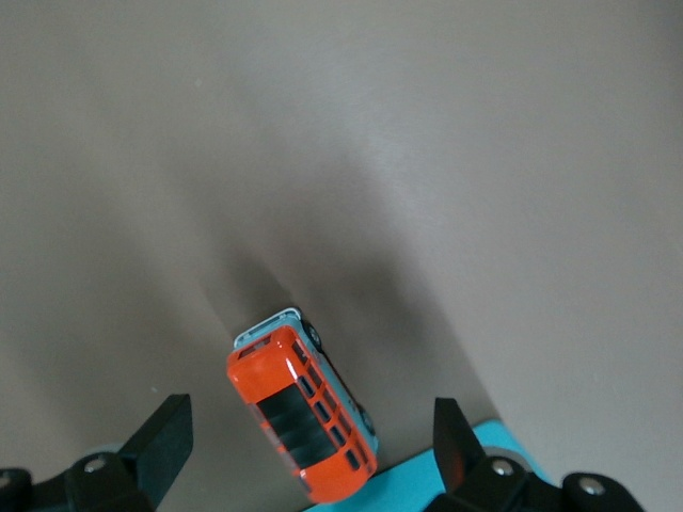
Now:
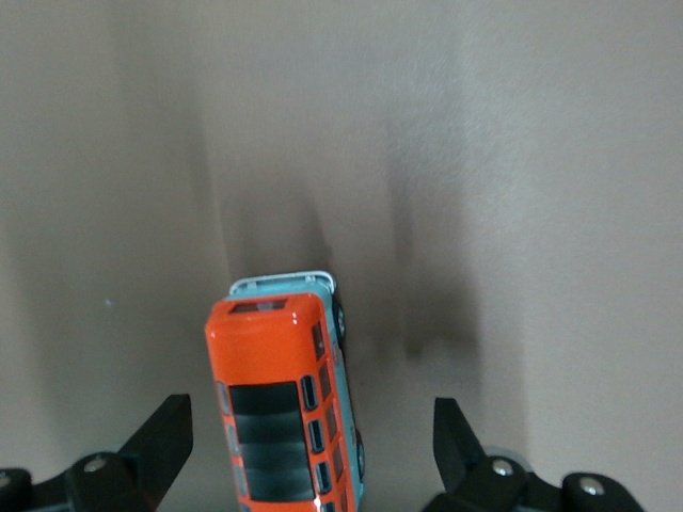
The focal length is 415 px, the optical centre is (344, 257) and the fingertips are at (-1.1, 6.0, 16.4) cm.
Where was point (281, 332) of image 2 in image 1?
[274, 356]
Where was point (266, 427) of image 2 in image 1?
[289, 418]
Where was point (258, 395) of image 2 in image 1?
[275, 400]
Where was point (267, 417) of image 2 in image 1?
[287, 412]
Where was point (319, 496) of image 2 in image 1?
[340, 448]
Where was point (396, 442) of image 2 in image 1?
[387, 400]
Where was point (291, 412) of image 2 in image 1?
[299, 402]
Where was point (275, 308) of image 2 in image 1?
[266, 343]
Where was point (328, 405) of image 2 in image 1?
[323, 390]
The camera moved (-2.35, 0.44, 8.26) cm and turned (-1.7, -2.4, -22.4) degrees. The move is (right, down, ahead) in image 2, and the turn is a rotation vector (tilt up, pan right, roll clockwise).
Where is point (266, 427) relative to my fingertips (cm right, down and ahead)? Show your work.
Same point in image 1: (289, 418)
Lens distortion: small
Without the rotation = (289, 418) rotated by (1.7, 2.4, 22.4) degrees = (253, 374)
Shift in y = 374 − 427 = -53 px
Pixels from centre = 374 − 257 = 117 px
Depth = (focal length × move down − pixels from centre × move ahead) ÷ shift = (415 × 0.44 − 117 × 8.26) ÷ (-53) = (182.6 − 966.42) ÷ (-53) = -783.82 ÷ (-53) = 14.8 cm
Right of the camera = (x − centre x) × depth ÷ focal length = (266 − 344) × 14.8 ÷ 415 = -2.8 cm
Down from the camera = (y − centre y) × depth ÷ focal length = (427 − 257) × 14.8 ÷ 415 = 6.1 cm
From the fingertips = (right, down, depth) − fingertips = (-2.8, 6.1, 14.8) − (-1.1, 6.0, 16.4) = (-1.7, 0.1, -1.6) cm
Between the fingers? yes
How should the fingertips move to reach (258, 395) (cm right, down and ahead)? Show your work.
Same point in image 1: (275, 400)
Lens distortion: small
Without the rotation = (275, 400) rotated by (1.7, 2.4, 22.4) degrees = (247, 353)
Shift in y = 353 − 395 = -42 px
Pixels from centre = 353 − 257 = 96 px
Depth = (focal length × move down − pixels from centre × move ahead) ÷ shift = (415 × 0.44 − 96 × 8.26) ÷ (-42) = (182.6 − 792.96) ÷ (-42) = -610.36 ÷ (-42) = 14.5 cm
Right of the camera = (x − centre x) × depth ÷ focal length = (258 − 344) × 14.5 ÷ 415 = -3.0 cm
Down from the camera = (y − centre y) × depth ÷ focal length = (395 − 257) × 14.5 ÷ 415 = 4.8 cm
From the fingertips = (right, down, depth) − fingertips = (-3.0, 4.8, 14.5) − (-1.1, 6.0, 16.4) = (-1.9, -1.2, -1.9) cm
Between the fingers? maybe
